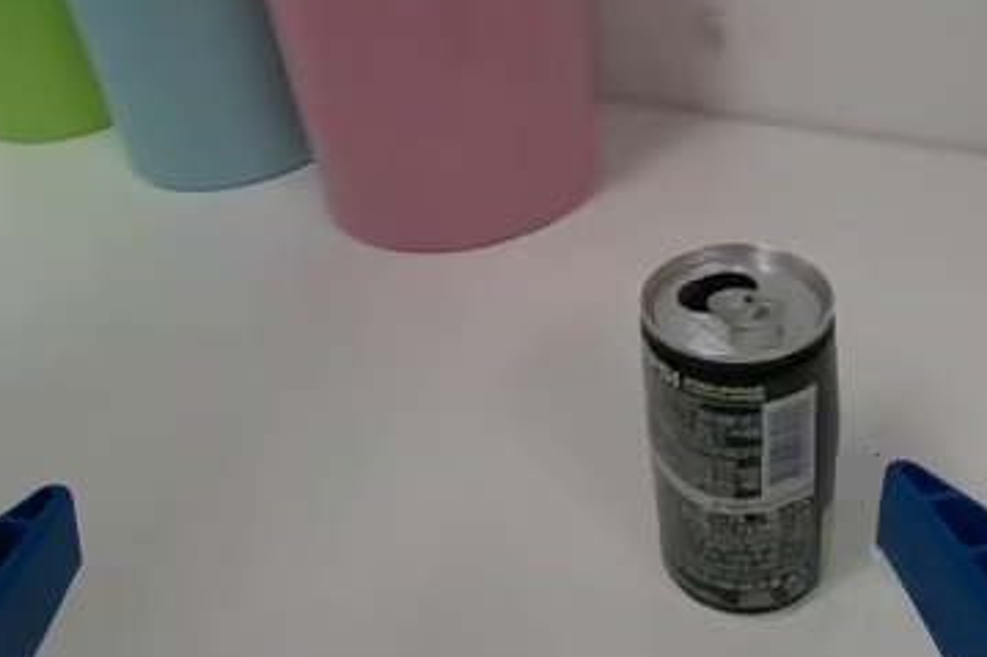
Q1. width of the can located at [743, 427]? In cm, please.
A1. roughly 5.4 cm

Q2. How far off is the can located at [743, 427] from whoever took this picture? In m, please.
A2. The depth is 0.286 m.

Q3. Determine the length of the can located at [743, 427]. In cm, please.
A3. My estimate is 11.0 cm.

